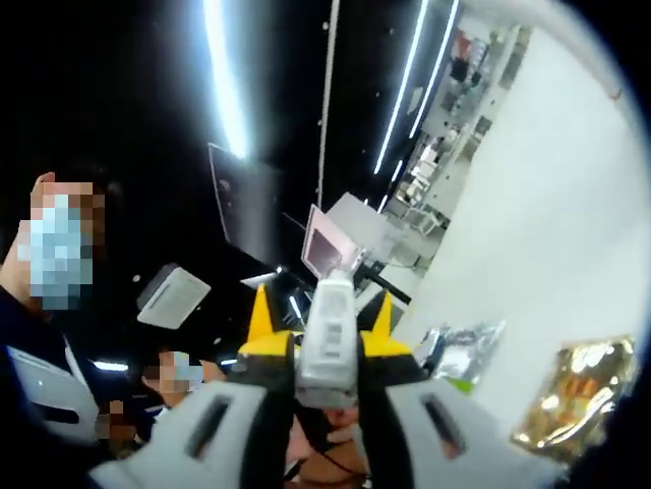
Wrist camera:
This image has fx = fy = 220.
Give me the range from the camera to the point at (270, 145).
About 256.3 centimetres from the camera.
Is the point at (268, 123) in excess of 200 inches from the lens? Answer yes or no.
no
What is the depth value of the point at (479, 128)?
It's 175.0 centimetres away.
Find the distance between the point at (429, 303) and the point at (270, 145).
Somewhere around 276.3 centimetres.
